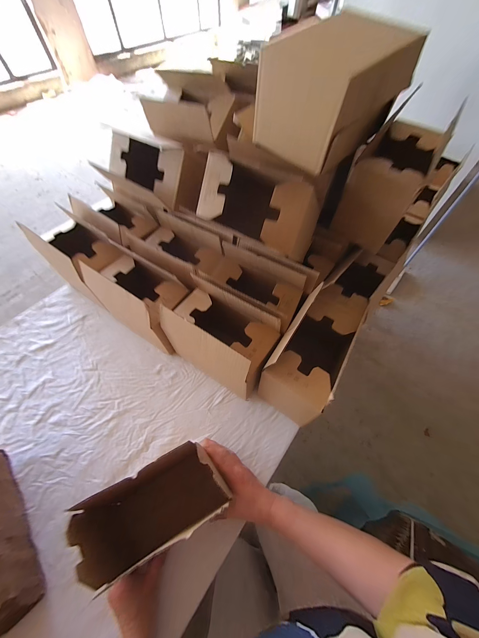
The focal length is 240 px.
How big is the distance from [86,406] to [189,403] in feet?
0.840

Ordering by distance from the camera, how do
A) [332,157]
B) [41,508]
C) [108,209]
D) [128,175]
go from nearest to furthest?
[332,157]
[41,508]
[128,175]
[108,209]

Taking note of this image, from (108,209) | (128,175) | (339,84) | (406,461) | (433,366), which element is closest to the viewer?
(339,84)

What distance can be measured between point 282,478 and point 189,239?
3.742 feet

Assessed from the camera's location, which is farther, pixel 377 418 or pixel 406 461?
pixel 377 418

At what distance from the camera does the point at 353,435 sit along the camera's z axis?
1.170 metres

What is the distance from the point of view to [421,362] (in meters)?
1.388

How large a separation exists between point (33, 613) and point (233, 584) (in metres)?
0.395

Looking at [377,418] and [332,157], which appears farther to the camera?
[377,418]

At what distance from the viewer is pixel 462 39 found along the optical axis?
108.0 cm

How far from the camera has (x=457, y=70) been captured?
43.90 inches

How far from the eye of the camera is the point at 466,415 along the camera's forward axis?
122.2cm

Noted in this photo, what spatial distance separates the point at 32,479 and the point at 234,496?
442 millimetres

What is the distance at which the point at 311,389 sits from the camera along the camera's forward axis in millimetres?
430

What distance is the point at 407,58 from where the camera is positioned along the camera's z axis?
37.4cm

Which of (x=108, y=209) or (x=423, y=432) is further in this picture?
(x=423, y=432)

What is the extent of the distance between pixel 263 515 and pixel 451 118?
185.0cm

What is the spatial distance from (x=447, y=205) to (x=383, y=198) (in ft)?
3.895

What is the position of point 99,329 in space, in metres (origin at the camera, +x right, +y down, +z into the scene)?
(-0.419, 0.030, 0.703)

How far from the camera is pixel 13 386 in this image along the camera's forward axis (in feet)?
2.012

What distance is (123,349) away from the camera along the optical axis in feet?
2.163

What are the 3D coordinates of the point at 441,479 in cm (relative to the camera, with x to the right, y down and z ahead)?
(92.4, 73.5, 107.3)

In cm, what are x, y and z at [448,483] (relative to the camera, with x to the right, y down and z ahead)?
(96.3, 76.1, 108.6)
